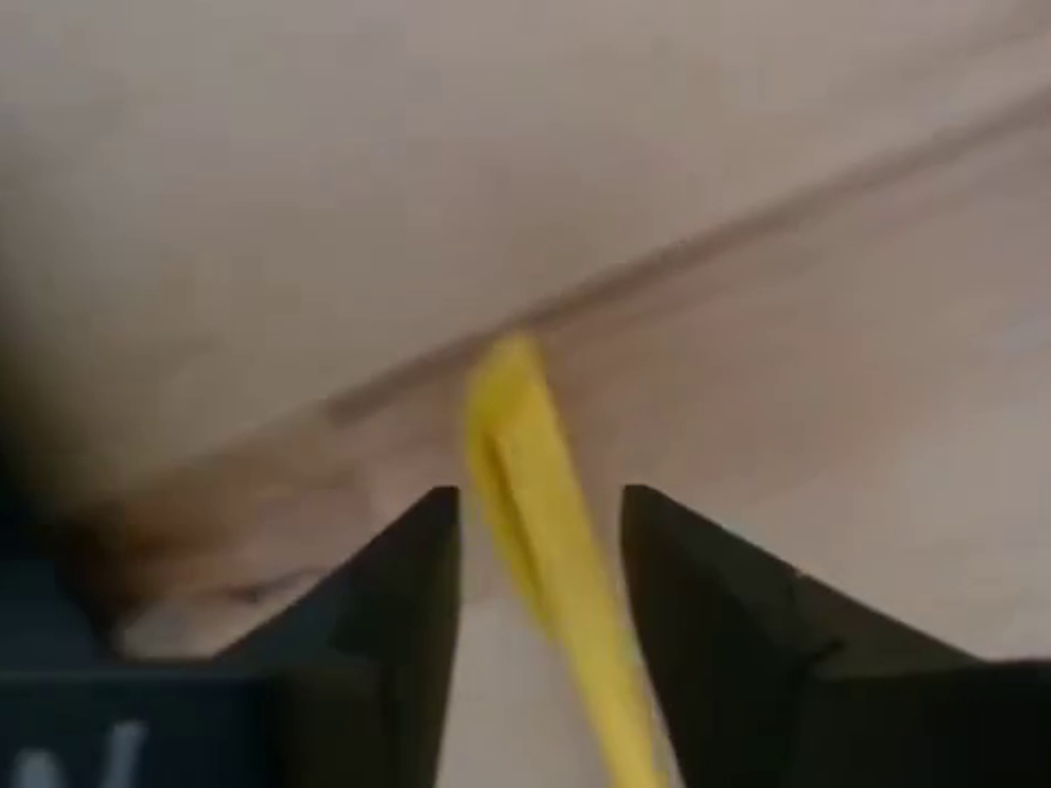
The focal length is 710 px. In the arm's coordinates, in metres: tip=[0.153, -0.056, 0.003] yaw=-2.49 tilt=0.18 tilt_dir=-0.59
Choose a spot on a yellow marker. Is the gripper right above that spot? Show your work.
Yellow marker: pixel (547, 573)
Where the gripper would land: (545, 496)
Offset right in the picture: about 0.001 m
Offset up in the picture: about -0.016 m
Picture right, in the arm's axes = (cos(yaw), sin(yaw)) = (cos(-2.49), sin(-2.49)) = (-0.795, -0.606)
Picture up, in the arm's axes = (-sin(yaw), cos(yaw)) = (0.606, -0.795)
Move = offset right * picture right + offset up * picture up = 0.001 * (-0.795, -0.606) + (-0.016) * (0.606, -0.795) = (-0.010, 0.012) m
New position = tip + move = (0.153, -0.056) + (-0.010, 0.012) = (0.143, -0.044) m
Length of the move = sqrt((-0.010)^2 + 0.012^2) = 0.016 m
Lined up (within 0.02 m)? 0.016 < 0.02, so yes
